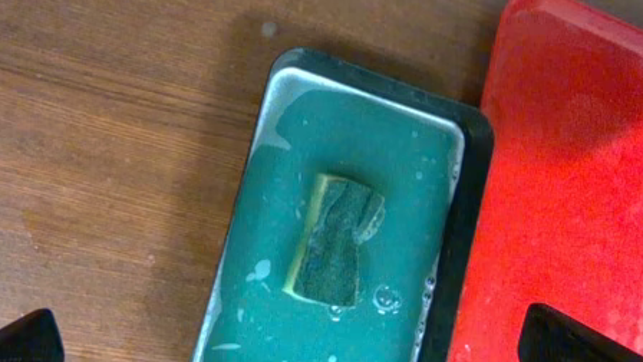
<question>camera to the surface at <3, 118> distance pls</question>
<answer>12.0 in</answer>
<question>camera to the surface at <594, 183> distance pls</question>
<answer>18.0 in</answer>
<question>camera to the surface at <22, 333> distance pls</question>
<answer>3.2 in</answer>
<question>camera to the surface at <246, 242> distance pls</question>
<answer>13.7 in</answer>
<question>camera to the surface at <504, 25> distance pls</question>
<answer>16.8 in</answer>
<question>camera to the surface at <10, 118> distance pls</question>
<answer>12.1 in</answer>
